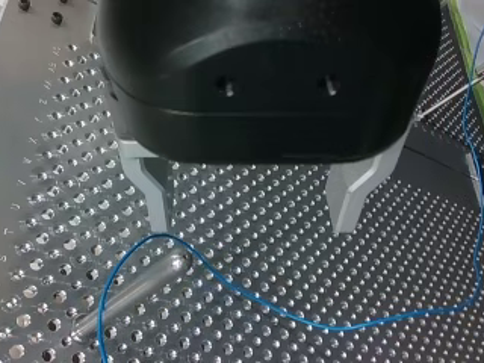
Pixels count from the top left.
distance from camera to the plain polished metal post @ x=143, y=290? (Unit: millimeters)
about 229 mm

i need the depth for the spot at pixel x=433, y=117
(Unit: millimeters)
about 778 mm

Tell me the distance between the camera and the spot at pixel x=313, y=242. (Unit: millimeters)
about 490 mm

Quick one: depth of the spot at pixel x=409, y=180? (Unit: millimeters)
about 649 mm

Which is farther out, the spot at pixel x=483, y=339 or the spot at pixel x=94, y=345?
the spot at pixel x=483, y=339

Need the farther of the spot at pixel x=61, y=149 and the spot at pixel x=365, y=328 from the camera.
the spot at pixel x=365, y=328

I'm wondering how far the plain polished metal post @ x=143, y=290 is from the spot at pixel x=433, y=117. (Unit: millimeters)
about 678 mm

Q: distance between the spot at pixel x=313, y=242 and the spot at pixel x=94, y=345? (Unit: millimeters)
about 254 mm

